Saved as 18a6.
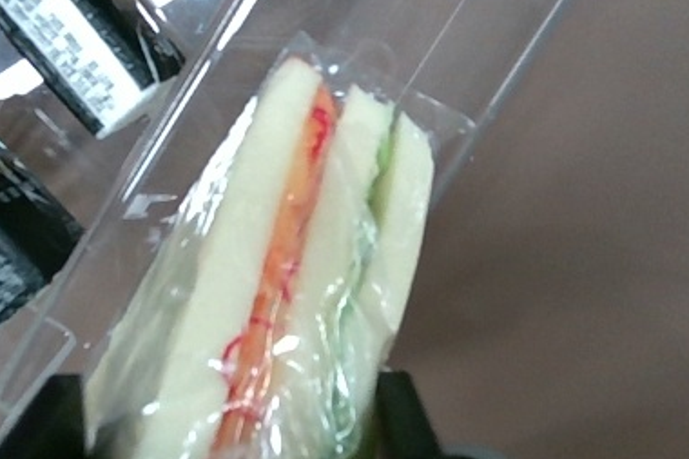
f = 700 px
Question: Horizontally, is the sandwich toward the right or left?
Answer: Left

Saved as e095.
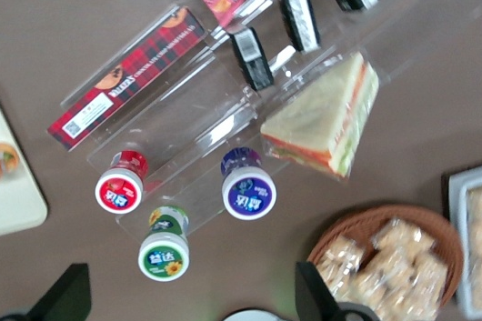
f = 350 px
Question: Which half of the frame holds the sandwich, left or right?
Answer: Right

